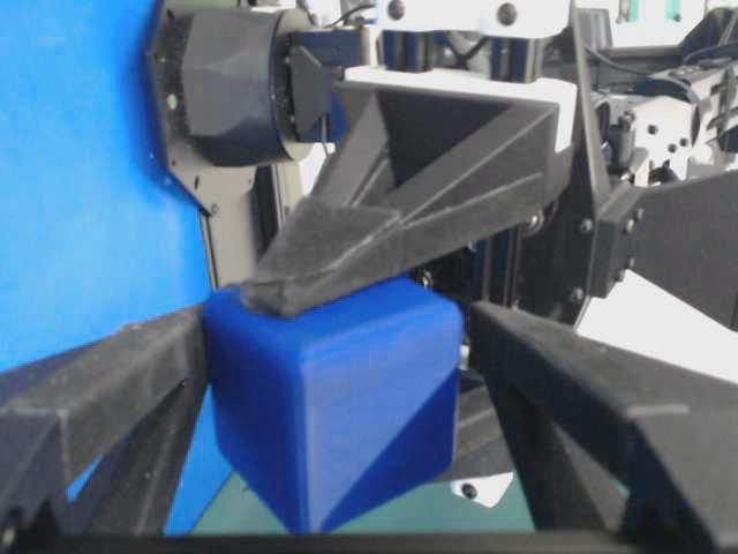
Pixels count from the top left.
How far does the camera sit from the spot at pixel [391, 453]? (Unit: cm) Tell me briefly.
Its depth is about 14.6 centimeters.
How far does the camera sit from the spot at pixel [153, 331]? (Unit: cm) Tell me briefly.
Its depth is about 13.0 centimeters.
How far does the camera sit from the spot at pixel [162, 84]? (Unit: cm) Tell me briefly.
Its depth is about 53.6 centimeters.
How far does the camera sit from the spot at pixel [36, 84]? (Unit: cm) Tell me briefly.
Its depth is about 43.8 centimeters.
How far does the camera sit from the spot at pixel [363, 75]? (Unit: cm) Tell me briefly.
Its depth is about 20.2 centimeters.
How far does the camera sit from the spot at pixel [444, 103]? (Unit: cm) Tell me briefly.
Its depth is about 18.5 centimeters.
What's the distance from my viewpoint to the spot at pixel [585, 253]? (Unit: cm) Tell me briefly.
It's about 22.3 centimeters away.
